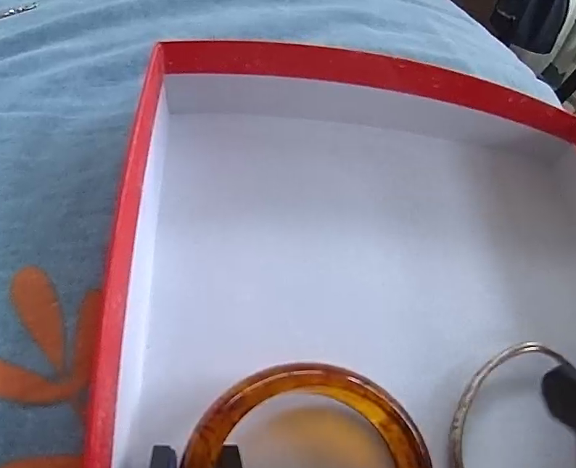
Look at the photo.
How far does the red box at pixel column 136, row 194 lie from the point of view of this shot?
The red box at pixel column 136, row 194 sits about 126 mm away.

